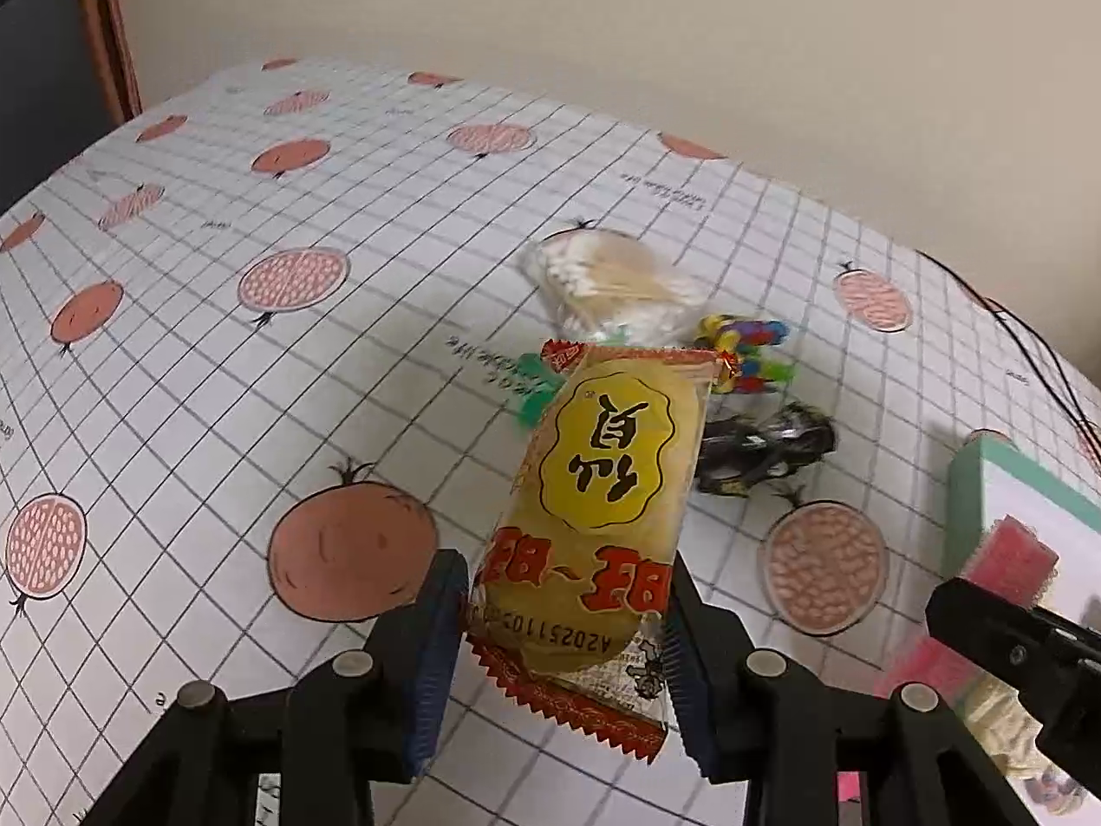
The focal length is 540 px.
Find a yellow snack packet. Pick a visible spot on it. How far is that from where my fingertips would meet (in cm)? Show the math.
Where the fingertips would meet: at (550, 564), depth ≈ 13.1 cm
Yellow snack packet: at (571, 582), depth ≈ 10.3 cm
Forward = object depth - fingertip depth = 10.3 - 13.1 = -2.8 cm
Right of the fingertips ≈ 0.4 cm
Down from the fingertips ≈ -0.4 cm
Total distance = √(forward² + right² + down²) = √((-2.8)² + 0.4² + (-0.4)²) = 2.9 cm
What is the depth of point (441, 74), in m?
0.458
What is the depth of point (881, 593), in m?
0.191
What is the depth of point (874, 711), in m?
0.068
